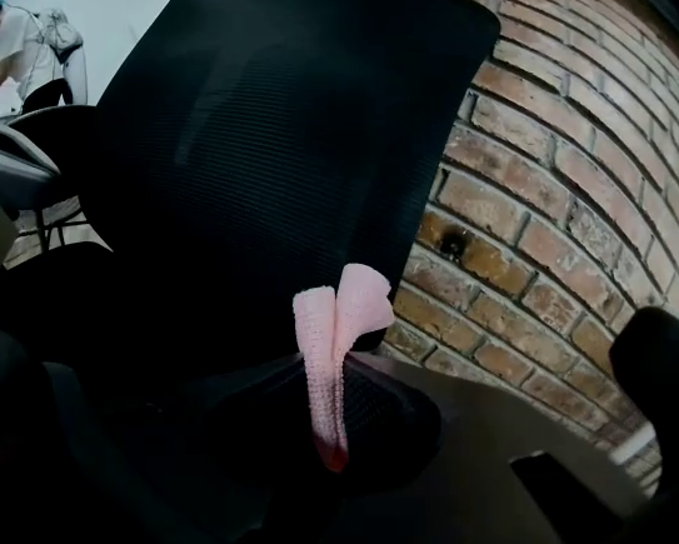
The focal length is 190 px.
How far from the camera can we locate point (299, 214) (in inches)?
5.40

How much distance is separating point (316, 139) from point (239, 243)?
0.106m

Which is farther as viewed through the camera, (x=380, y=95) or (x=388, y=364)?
(x=380, y=95)

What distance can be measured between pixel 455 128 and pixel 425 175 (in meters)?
0.169

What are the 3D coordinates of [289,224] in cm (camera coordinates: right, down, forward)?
(-3.9, -3.7, 14.0)

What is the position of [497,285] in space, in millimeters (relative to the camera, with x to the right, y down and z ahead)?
(228, 24, 231)

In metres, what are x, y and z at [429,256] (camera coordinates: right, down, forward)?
(0.133, -0.021, 0.264)

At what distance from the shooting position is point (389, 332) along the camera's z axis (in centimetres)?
32.9

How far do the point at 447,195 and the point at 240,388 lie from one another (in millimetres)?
290

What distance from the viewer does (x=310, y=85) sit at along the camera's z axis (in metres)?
0.113

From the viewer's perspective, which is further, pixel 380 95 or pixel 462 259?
pixel 462 259

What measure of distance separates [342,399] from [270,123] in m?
0.201

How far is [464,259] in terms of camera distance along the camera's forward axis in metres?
0.243

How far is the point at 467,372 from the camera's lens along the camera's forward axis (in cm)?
28.4

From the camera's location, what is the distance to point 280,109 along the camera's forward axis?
0.382 ft

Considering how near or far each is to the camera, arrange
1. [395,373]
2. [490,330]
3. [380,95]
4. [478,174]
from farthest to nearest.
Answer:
[490,330], [478,174], [380,95], [395,373]

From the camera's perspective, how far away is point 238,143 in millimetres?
124

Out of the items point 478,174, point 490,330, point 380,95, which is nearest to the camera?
point 380,95

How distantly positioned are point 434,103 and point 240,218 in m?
0.192

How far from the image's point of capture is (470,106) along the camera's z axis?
173 millimetres

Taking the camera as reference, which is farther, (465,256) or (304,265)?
(465,256)

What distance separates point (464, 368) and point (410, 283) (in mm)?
187

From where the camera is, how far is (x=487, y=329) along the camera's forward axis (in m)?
0.252
